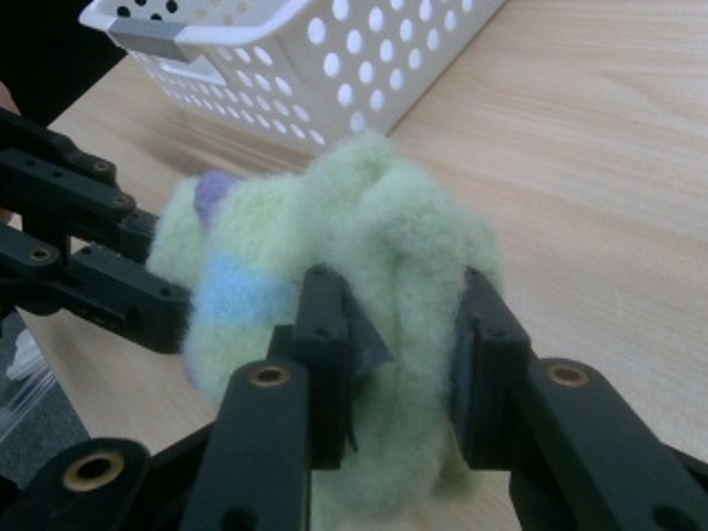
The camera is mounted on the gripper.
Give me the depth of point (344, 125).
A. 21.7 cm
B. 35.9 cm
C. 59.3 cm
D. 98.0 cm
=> A. 21.7 cm
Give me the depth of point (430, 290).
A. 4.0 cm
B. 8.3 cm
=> B. 8.3 cm
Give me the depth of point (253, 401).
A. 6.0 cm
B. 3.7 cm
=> A. 6.0 cm
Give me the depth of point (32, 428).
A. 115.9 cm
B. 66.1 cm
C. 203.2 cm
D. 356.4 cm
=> A. 115.9 cm
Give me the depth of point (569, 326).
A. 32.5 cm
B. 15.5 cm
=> B. 15.5 cm
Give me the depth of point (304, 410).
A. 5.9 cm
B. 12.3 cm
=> A. 5.9 cm
